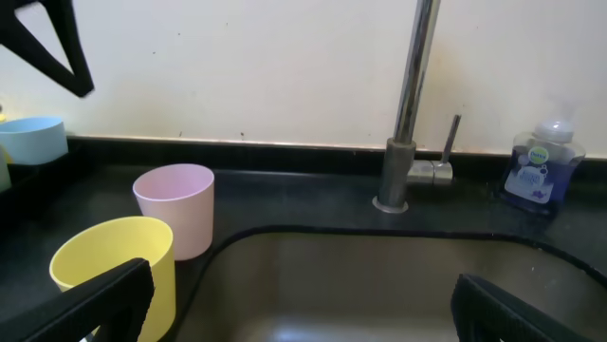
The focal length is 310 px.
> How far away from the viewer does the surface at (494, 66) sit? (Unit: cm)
44.2 centimetres
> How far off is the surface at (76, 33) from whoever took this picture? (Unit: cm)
22.5 centimetres
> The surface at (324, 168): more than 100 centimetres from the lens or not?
no
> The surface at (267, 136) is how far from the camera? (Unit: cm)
49.3 centimetres
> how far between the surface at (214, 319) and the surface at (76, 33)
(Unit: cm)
29.3 centimetres
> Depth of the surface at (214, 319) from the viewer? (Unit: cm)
33.7 centimetres
